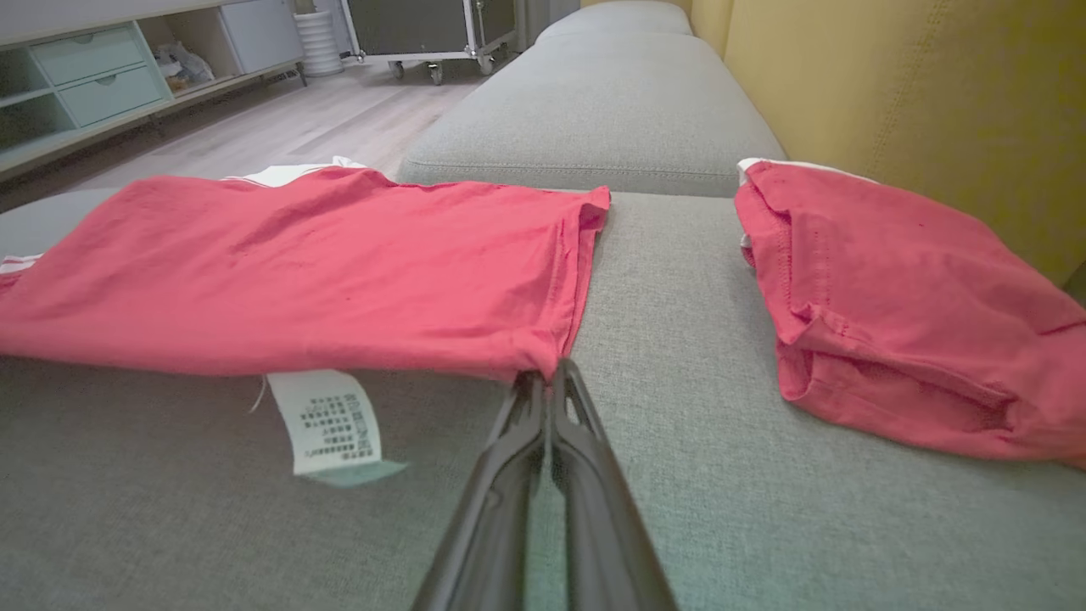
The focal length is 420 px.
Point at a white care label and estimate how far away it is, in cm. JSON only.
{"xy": [326, 408], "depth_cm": 16.1}
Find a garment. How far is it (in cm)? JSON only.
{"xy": [933, 333], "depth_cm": 17.9}
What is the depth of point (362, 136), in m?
1.755
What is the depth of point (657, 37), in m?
1.099
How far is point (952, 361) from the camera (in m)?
0.171
